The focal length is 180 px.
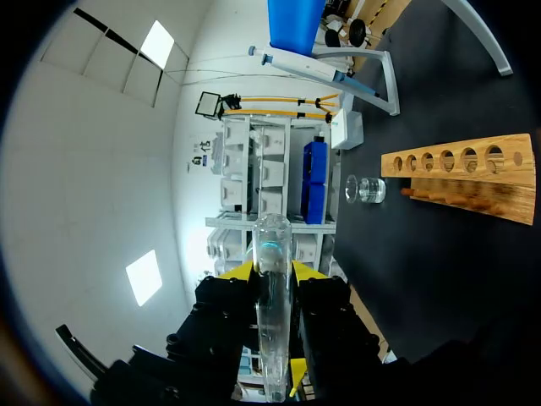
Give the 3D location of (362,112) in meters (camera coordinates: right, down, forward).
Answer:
(0.268, -0.256, 0.451)

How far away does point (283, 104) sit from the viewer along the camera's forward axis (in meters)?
2.143

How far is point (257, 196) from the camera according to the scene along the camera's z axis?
2279mm

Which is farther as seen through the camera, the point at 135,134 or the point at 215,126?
the point at 215,126

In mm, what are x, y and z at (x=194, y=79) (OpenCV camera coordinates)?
(-1257, -1876, 2172)

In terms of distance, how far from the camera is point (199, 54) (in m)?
2.107

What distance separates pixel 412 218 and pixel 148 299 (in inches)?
105.82

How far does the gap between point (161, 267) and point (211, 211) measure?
46.24 inches

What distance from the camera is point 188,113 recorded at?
225.6cm

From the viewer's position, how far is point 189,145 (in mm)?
2324

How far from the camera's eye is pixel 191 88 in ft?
7.202

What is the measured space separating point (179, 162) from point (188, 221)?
0.889 m

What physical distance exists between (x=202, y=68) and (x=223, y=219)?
2.413 metres

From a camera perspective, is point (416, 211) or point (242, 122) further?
point (242, 122)

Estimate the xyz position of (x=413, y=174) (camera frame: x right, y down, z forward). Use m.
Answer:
(0.167, -0.027, 0.164)

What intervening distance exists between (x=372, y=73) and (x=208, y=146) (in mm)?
2332

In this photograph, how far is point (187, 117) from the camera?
7.437 ft

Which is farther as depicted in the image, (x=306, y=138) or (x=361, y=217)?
(x=306, y=138)

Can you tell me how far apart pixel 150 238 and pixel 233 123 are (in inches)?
70.81

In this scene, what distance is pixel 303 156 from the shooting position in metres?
2.261

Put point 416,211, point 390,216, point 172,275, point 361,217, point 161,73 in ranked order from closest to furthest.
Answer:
point 416,211 < point 390,216 < point 361,217 < point 161,73 < point 172,275

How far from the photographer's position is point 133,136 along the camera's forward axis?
1462mm

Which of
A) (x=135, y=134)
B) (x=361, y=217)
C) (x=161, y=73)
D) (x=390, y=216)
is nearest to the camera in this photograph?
(x=390, y=216)
